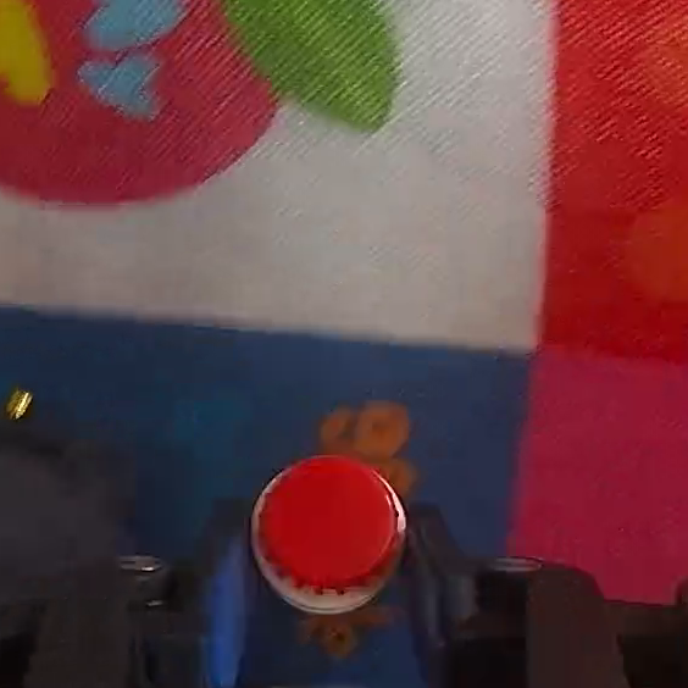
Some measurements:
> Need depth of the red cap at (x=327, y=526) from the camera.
11.6 centimeters
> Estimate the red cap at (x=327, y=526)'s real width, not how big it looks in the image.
1.8 centimeters
